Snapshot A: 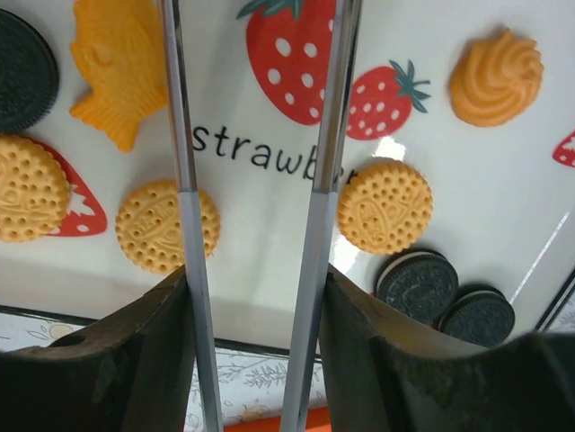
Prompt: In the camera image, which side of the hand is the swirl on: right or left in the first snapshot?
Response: Right

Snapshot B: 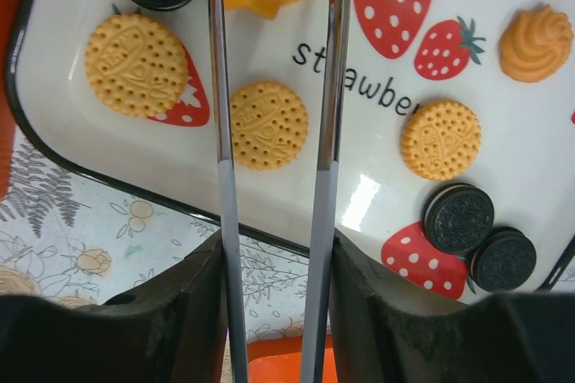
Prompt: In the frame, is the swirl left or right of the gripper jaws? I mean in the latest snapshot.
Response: Right

